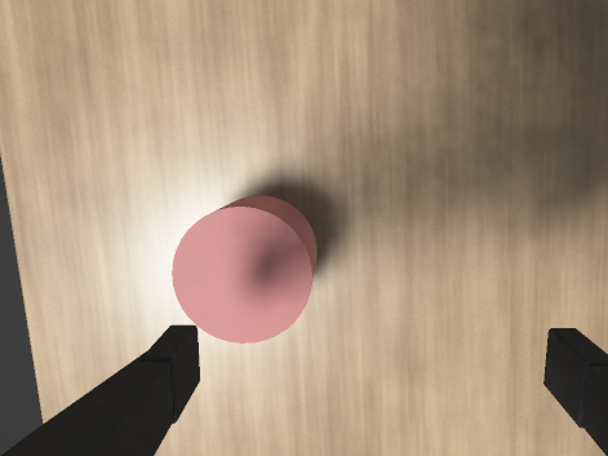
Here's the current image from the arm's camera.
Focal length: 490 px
[request] vertical offset, wrist-cam image, gripper line to the cylinder at (245,269)
[reply] Up 1.1 centimetres
[request] How far above or below the gripper's pointing line is the point at (100,373) in the wrist camera image?
[reply] Down 5.2 centimetres
[request] Tell me the gap between the fingertips and the point at (294,331).
[reply] 10.0 centimetres
[request] I need the approach-axis distance from the fingertips to the cylinder at (245,269).
[reply] 4.6 centimetres
[request] The cylinder at (245,269), relative to the gripper: left side or right side?
[reply] Left
